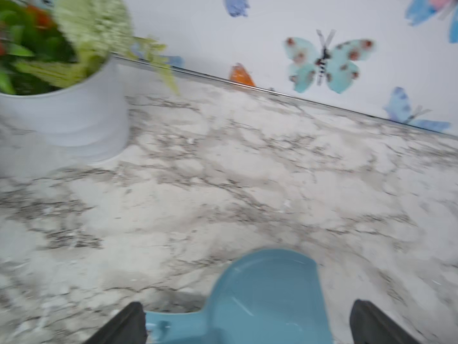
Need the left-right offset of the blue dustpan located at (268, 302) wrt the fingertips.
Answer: About 1.0 in to the right, I think.
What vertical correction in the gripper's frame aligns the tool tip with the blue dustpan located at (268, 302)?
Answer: Go 4.8 in down.
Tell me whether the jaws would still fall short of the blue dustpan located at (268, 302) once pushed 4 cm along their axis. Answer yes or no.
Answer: yes
